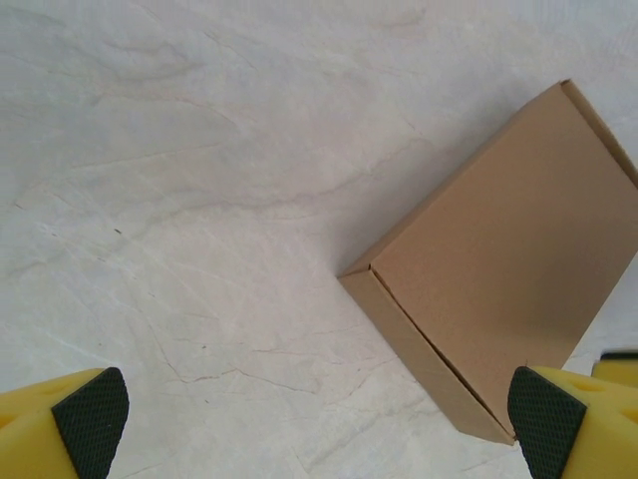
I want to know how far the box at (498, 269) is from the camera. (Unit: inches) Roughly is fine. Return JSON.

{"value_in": 11}

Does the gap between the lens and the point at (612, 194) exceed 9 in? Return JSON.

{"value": true}

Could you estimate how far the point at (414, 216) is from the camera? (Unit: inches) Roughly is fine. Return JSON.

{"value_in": 12}

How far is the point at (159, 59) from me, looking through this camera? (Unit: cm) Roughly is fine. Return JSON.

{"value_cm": 30}

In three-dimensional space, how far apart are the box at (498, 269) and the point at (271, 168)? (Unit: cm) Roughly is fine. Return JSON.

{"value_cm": 19}

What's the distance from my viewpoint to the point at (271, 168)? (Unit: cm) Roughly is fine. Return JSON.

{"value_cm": 31}

